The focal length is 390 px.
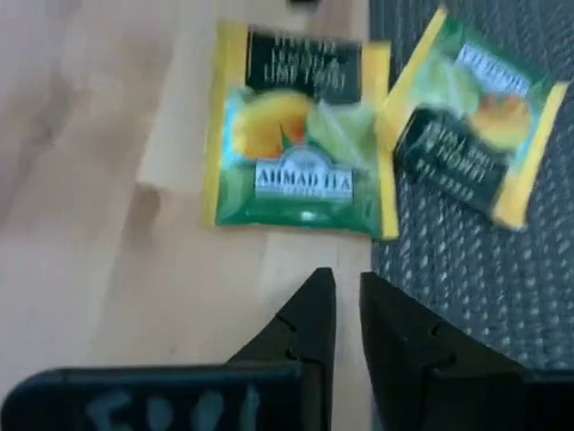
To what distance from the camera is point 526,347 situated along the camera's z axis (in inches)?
4.96

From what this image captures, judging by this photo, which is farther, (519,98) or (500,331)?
(519,98)

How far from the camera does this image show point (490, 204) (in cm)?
13.8

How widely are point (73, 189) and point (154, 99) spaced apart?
3.9cm

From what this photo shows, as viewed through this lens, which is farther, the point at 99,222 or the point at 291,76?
the point at 291,76

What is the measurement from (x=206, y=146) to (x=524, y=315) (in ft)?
0.41

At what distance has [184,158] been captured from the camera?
0.425 feet

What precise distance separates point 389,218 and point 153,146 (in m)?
0.08

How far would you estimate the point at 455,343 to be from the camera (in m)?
0.06

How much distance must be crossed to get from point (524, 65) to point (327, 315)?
15.4 cm

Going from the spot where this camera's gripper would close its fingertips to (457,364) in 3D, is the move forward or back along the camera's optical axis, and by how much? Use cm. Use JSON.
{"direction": "back", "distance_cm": 5.1}

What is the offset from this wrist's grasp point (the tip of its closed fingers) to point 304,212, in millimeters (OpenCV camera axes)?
(-13, -21, 18)

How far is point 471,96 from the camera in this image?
5.90 inches

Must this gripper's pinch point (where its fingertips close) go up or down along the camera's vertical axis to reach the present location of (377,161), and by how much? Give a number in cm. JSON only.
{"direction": "up", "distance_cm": 3.9}

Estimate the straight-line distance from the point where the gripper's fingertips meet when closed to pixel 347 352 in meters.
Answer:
0.03

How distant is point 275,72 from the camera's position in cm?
14.0

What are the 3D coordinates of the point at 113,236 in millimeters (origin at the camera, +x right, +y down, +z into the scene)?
(-52, 6, 119)

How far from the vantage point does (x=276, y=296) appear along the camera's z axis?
0.396 ft

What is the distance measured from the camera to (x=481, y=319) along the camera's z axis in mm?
127

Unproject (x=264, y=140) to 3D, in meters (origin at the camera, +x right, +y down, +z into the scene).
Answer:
(-0.007, -0.025, 0.131)

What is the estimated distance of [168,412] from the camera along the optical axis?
0.122ft

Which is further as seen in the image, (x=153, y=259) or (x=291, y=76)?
(x=291, y=76)

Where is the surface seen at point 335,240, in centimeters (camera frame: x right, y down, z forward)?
(1.6, 0.8, 12.9)

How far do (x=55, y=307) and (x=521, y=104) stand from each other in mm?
181
